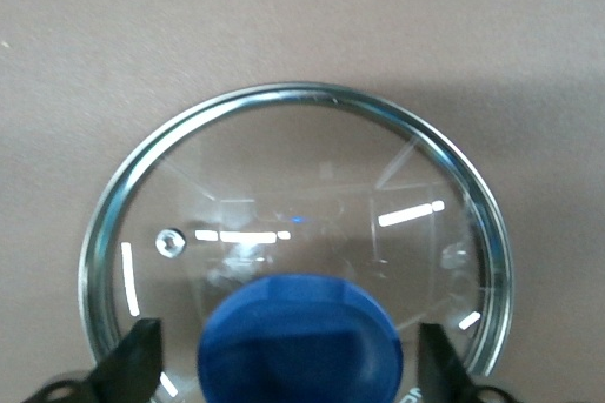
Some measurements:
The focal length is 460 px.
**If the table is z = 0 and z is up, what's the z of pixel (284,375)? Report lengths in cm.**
5.7 cm.

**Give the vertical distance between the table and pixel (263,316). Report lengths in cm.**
5.9 cm.

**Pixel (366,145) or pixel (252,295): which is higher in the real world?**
Pixel (252,295).

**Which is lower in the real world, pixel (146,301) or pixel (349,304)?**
Pixel (146,301).

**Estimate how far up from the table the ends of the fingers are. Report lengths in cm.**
2.7 cm.

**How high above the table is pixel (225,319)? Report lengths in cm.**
5.7 cm.

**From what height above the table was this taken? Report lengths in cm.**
18.1 cm.

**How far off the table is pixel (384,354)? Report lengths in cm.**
5.8 cm.

